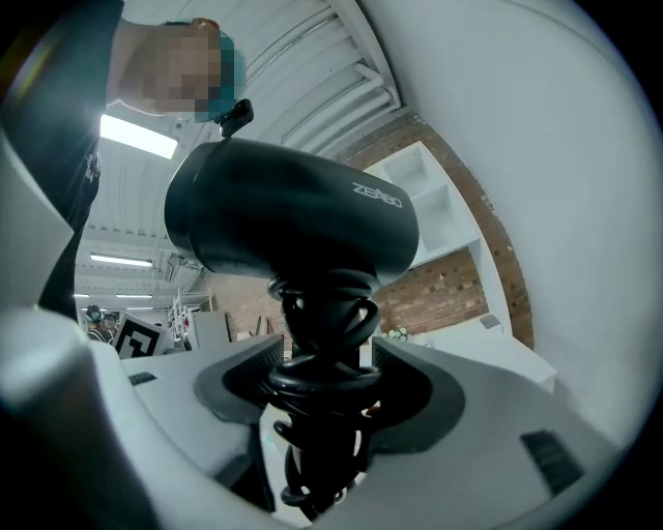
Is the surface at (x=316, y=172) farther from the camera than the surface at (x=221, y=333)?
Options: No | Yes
No
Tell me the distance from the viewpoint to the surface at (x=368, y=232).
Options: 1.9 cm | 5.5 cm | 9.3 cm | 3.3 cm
9.3 cm
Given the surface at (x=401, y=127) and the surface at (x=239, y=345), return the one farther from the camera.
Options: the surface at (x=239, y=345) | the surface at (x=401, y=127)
the surface at (x=401, y=127)
